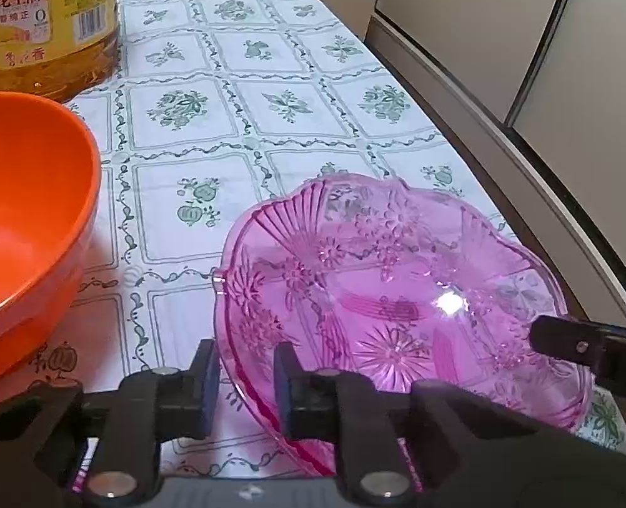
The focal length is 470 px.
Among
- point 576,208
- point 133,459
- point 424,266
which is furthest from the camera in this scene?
point 576,208

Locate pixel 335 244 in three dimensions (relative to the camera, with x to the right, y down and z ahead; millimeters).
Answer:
(12, -5, 253)

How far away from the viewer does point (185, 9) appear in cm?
45.4

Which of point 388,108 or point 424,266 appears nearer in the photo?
point 424,266

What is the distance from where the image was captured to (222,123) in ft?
1.044

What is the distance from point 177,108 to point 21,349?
228 mm

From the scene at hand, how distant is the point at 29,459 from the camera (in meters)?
0.058

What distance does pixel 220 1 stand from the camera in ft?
1.569

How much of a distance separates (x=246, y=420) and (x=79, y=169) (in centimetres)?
12.7

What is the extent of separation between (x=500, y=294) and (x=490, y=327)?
0.019 m

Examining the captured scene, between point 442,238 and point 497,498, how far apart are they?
21.8cm

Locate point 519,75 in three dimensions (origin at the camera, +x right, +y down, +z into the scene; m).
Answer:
(0.606, -0.495, 1.171)

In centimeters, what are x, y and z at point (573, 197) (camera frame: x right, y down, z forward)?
(70.8, -14.2, 110.6)

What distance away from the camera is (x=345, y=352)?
221 millimetres

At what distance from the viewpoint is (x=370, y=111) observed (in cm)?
37.9

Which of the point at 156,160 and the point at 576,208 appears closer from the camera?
the point at 156,160

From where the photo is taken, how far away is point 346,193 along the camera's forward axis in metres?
0.254

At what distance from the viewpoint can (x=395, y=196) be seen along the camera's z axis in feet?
0.866

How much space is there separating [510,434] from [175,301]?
17.4 cm

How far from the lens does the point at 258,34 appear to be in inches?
17.15

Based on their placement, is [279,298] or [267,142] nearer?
[279,298]

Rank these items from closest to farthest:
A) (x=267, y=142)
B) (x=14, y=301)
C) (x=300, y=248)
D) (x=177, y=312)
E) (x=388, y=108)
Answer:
(x=14, y=301) < (x=177, y=312) < (x=300, y=248) < (x=267, y=142) < (x=388, y=108)

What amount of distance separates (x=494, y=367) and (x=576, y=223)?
40.33 inches
